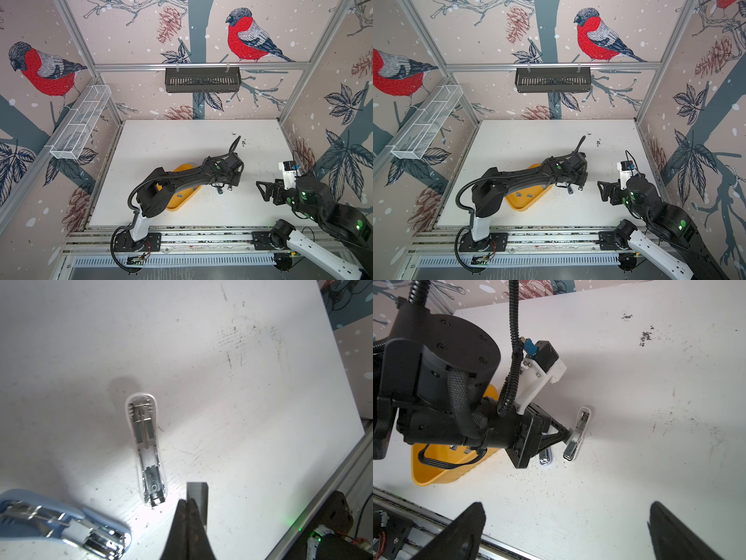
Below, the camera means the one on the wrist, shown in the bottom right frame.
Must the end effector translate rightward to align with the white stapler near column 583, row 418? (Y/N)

Y

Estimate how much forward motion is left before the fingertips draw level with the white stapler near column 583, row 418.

289 mm

